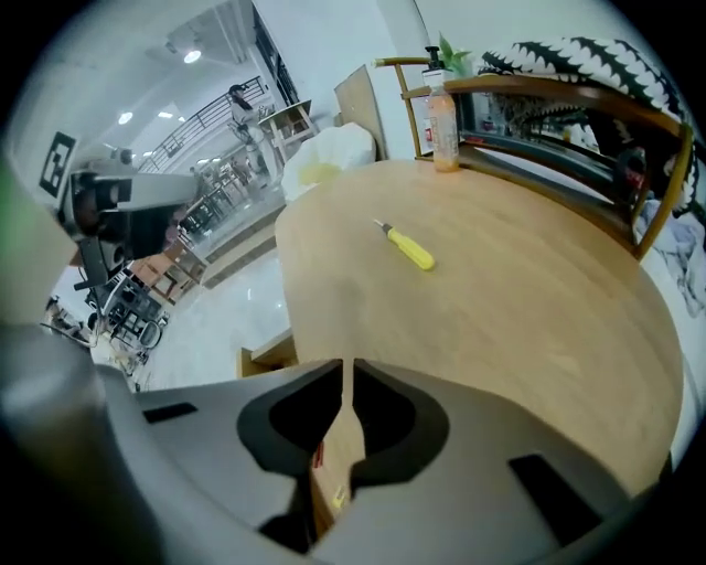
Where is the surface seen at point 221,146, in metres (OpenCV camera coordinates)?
(-2.566, -2.633, 2.252)

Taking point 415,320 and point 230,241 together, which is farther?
point 230,241

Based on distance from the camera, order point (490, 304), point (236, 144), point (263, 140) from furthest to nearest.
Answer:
point (236, 144) > point (263, 140) > point (490, 304)

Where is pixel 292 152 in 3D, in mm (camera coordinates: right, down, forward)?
(-674, -1467, 1604)

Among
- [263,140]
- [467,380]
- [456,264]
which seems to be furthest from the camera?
[263,140]

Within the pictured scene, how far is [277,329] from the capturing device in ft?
2.760

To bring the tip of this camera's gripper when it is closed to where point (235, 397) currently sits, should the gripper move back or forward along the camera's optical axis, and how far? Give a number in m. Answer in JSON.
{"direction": "back", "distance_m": 0.055}

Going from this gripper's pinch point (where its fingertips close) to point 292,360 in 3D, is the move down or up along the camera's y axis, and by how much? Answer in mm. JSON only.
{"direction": "down", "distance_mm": 101}

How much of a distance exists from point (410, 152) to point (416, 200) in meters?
0.880

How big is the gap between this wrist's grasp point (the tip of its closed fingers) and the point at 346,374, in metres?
0.056

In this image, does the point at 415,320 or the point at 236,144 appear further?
the point at 236,144

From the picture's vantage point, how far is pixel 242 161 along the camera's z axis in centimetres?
254.1

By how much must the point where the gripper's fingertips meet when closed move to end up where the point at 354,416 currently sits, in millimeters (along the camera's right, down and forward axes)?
(10, 63, 11)

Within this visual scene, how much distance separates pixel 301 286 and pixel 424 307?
17.2 centimetres

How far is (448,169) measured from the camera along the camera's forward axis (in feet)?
1.104

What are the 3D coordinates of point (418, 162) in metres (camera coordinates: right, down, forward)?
(0.216, -0.375, 0.451)

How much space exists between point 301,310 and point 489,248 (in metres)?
0.258

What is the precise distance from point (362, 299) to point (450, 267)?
0.112 metres

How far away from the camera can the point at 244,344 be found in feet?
2.736

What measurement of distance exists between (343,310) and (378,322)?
45mm

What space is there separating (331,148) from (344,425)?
171.4cm

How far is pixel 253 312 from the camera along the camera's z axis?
0.976 meters

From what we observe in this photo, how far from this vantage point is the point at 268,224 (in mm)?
1549

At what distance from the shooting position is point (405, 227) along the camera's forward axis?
9.98 inches

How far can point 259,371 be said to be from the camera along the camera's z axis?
250mm

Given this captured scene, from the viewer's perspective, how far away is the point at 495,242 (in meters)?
0.179
